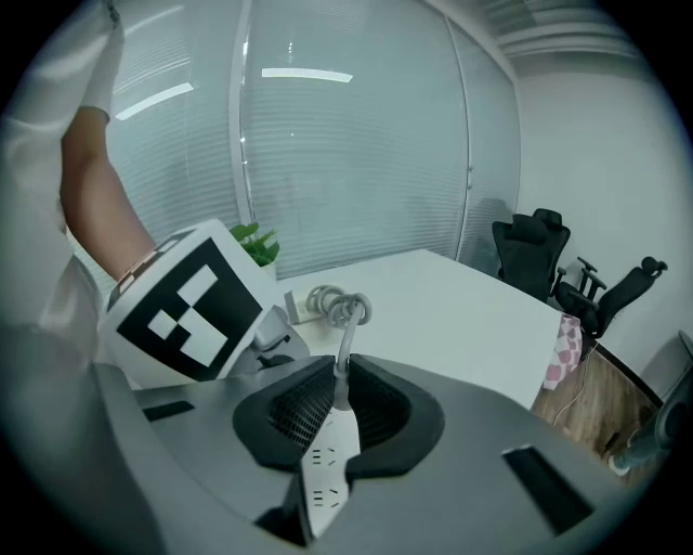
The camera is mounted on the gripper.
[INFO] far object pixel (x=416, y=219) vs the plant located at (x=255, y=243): Pixel (x=416, y=219)
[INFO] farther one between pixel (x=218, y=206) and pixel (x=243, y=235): Pixel (x=218, y=206)
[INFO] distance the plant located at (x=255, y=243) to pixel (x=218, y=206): 23.0 centimeters
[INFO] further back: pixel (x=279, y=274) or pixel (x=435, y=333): Pixel (x=279, y=274)
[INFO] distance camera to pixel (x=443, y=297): 39.7 centimeters
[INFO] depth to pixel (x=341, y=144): 46.9 centimeters
